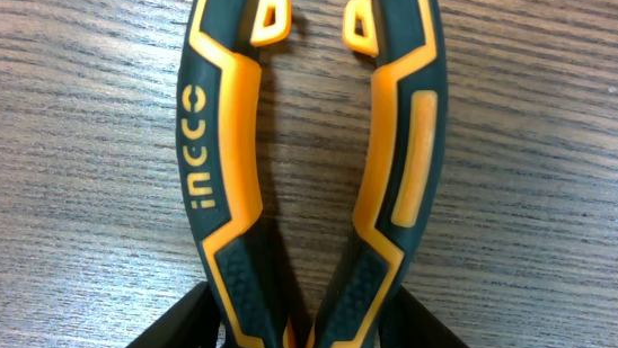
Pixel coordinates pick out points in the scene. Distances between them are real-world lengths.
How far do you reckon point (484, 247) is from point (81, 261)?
109 mm
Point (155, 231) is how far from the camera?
97 mm
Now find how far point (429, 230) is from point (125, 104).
85 mm
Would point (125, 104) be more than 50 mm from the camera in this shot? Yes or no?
yes
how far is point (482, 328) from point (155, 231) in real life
94 mm
